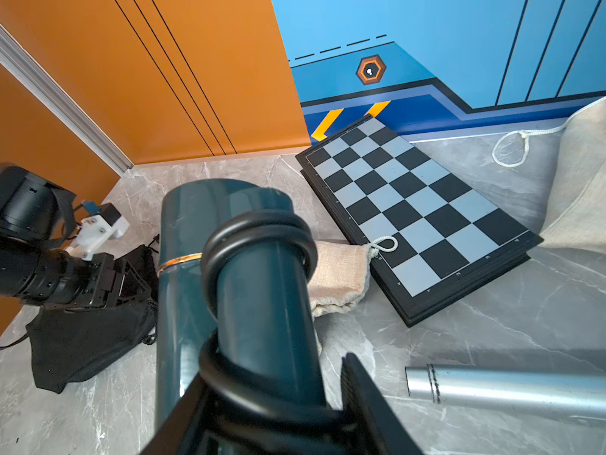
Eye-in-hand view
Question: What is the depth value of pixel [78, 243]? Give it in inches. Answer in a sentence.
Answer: It's about 23.0 inches away.

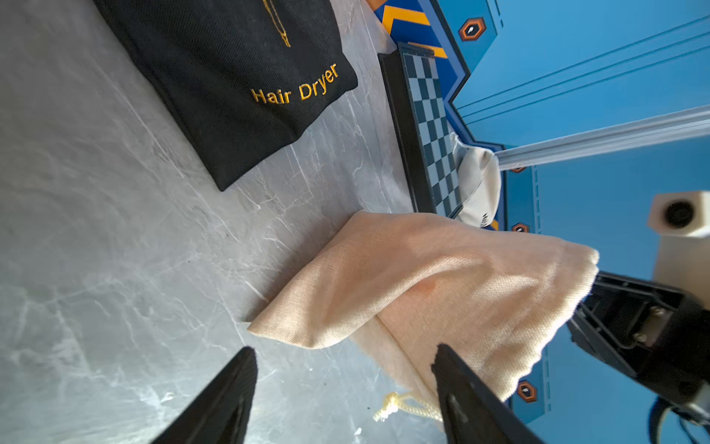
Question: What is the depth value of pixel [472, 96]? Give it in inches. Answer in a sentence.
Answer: It's about 24.0 inches away.

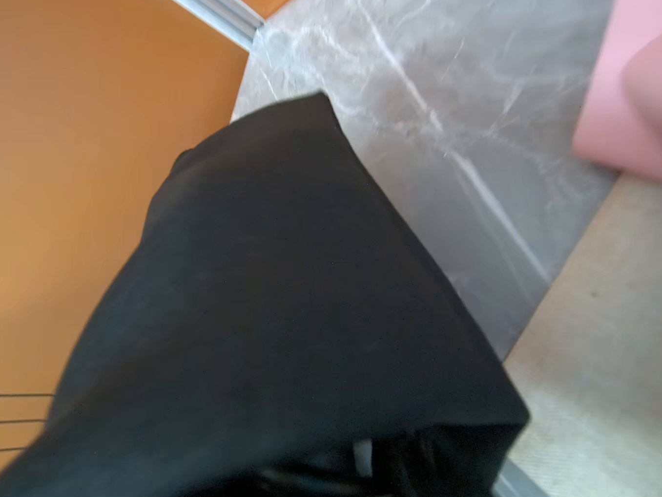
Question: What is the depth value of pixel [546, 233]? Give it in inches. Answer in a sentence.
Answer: It's about 6.7 inches away.

